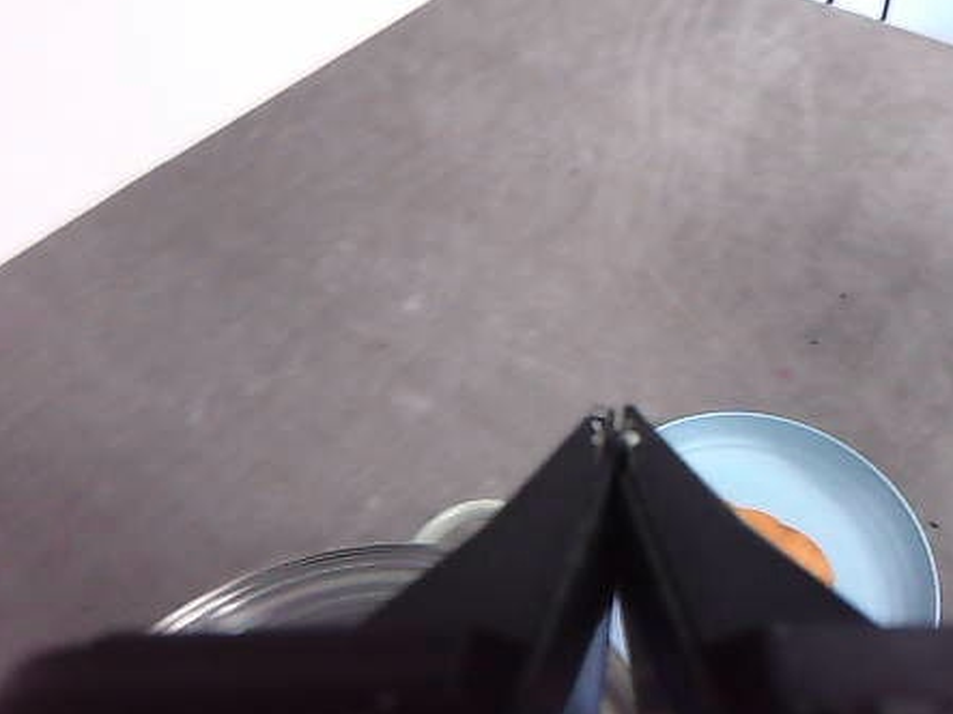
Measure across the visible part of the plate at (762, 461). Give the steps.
Actual size ≈ 16.2 cm
Opposite edges: (714, 413), (939, 597)
Apparent size = √((939 − 714)² + (597 − 413)²) = 291 px
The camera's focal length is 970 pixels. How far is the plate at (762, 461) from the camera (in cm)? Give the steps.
Depth = focal length × actual size ÷ apparent size = 970 × 16.2 ÷ 291 = 54.0 cm
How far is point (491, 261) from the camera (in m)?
0.734
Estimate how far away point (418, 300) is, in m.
0.703
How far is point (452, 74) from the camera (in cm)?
92.3
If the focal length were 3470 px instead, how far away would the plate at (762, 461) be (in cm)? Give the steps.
Depth = focal length × actual size ÷ apparent size = 3470 × 16.2 ÷ 291 = 193.2 cm
